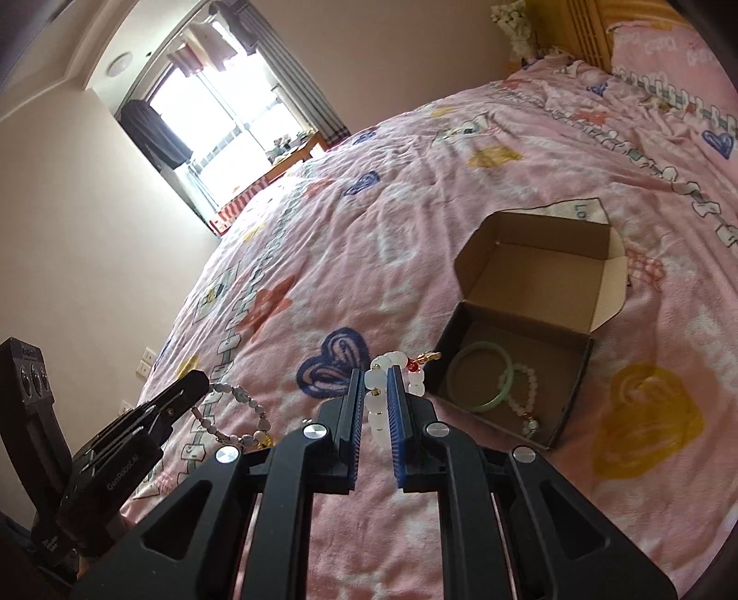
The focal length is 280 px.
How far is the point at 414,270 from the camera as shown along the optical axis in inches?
16.20

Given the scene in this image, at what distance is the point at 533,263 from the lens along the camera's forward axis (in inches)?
10.74

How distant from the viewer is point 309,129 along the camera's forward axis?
2.121 m

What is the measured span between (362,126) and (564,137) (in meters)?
1.599

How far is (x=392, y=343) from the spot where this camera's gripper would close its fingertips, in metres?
0.233

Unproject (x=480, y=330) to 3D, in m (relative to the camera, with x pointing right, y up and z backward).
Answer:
(0.121, -0.028, -0.300)

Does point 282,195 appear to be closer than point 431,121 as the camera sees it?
No

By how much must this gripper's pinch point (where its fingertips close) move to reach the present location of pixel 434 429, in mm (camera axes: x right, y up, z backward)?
(18, 0, 52)

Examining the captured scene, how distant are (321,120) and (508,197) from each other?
89.27 inches

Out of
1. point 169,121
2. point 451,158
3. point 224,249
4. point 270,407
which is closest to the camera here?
point 270,407

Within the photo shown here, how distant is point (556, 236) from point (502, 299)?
10.1 centimetres

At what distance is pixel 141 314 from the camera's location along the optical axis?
135.9 centimetres

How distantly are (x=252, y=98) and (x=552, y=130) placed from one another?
2.683 m

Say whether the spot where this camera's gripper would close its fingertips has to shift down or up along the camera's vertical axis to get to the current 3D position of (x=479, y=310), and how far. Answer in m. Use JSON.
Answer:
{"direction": "up", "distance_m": 0.030}

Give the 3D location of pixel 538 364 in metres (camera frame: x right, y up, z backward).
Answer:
(0.163, -0.058, -0.240)

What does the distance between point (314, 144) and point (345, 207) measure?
5.586ft

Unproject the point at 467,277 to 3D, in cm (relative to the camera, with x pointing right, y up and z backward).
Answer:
(10.2, 3.0, -29.3)

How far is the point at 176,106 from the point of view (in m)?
1.834

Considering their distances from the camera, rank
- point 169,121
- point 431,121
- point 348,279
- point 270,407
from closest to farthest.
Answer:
1. point 270,407
2. point 348,279
3. point 431,121
4. point 169,121

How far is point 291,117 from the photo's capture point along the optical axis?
7.030 feet

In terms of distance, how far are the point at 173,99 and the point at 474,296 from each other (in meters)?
3.300

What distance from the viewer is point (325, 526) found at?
235 mm

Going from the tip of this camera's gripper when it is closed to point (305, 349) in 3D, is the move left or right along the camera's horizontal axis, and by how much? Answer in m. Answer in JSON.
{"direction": "left", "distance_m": 0.103}

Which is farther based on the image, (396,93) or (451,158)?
(396,93)

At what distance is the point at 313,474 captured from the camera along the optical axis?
2.59 inches

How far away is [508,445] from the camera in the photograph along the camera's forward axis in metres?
0.217

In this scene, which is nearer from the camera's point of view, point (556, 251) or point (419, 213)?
point (556, 251)
